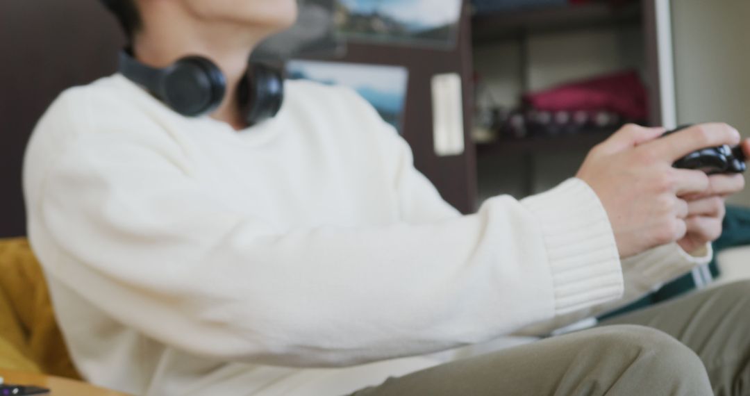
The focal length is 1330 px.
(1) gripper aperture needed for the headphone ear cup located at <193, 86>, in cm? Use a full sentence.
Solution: The breadth of the headphone ear cup located at <193, 86> is about 6 cm.
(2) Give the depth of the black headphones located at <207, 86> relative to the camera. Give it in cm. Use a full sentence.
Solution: Looking through the camera, the black headphones located at <207, 86> is about 126 cm away.
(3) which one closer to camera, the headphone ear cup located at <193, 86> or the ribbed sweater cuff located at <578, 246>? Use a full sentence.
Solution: Between the headphone ear cup located at <193, 86> and the ribbed sweater cuff located at <578, 246>, the lens is nearest to the ribbed sweater cuff.
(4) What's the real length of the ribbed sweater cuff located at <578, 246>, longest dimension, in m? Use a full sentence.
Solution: A ruler laid along the ribbed sweater cuff located at <578, 246> would read about 0.10 m.
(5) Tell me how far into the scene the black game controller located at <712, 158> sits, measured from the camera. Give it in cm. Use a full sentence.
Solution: The black game controller located at <712, 158> sits 115 cm from the camera.
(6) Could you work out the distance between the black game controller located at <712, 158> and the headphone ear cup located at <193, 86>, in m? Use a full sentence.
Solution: The vector from the black game controller located at <712, 158> to the headphone ear cup located at <193, 86> has a length of 0.48 m.
